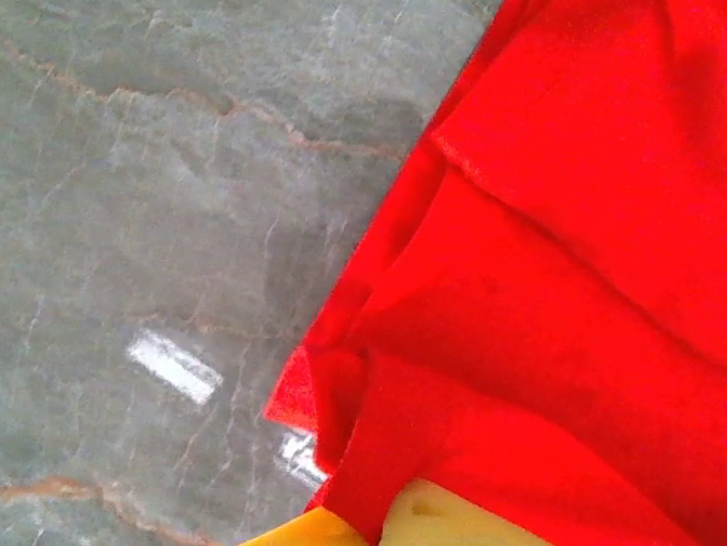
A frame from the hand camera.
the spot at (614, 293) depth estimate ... 0.157 m
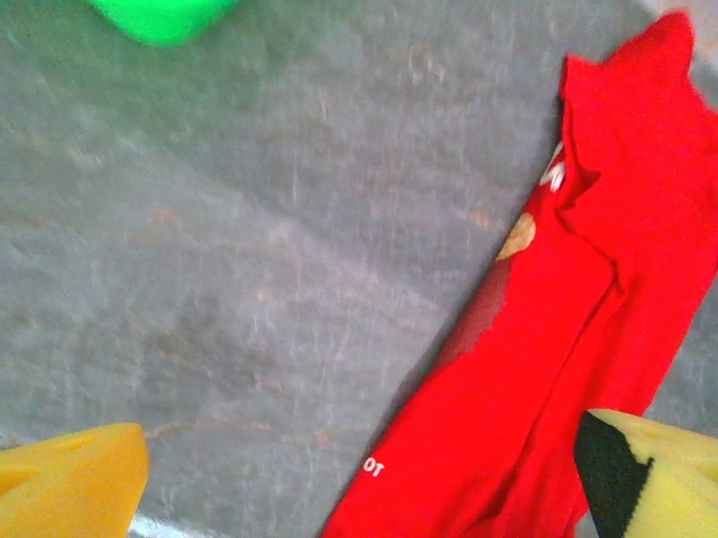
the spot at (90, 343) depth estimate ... 0.263 m
